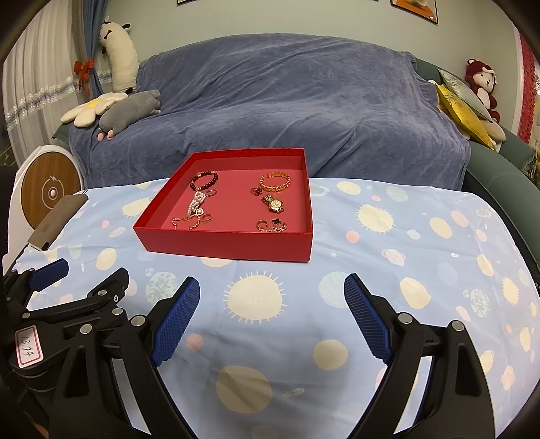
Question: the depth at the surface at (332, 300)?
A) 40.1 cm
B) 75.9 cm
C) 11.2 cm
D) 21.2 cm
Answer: D

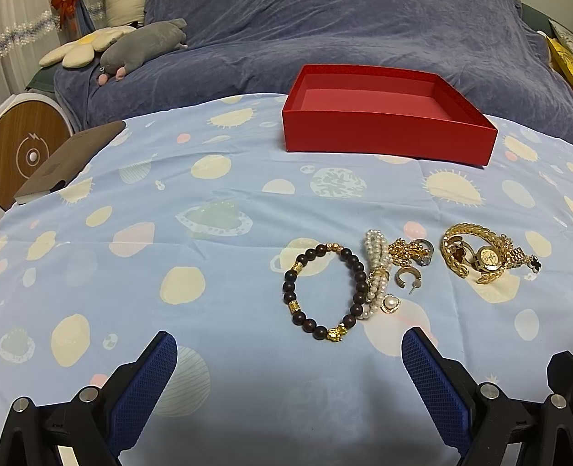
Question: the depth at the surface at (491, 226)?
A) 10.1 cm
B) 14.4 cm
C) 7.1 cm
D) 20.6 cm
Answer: D

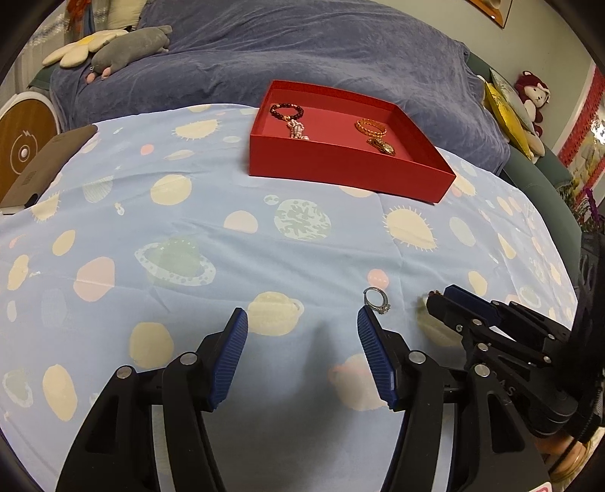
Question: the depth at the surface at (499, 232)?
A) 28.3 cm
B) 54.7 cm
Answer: A

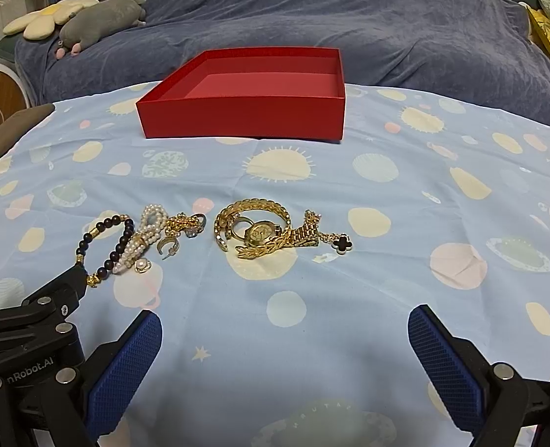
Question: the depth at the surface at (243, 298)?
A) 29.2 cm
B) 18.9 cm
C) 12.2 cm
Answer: B

